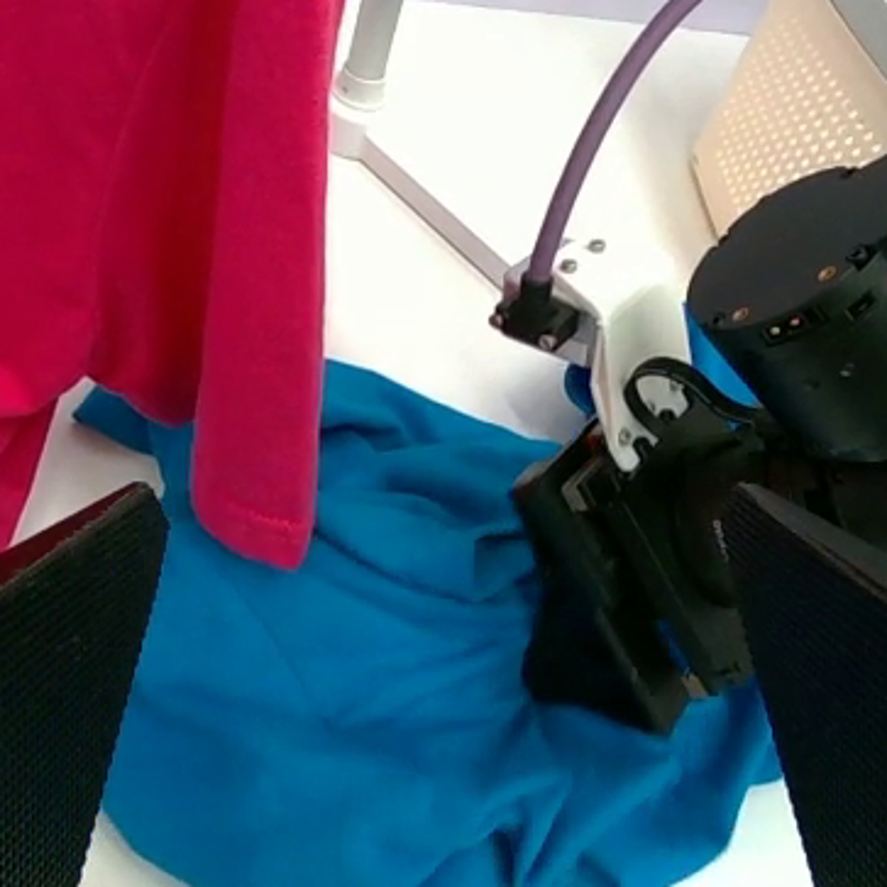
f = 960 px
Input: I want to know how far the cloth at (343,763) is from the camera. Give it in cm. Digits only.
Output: 29.2
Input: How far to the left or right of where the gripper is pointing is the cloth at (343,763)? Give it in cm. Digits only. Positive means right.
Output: -3.4
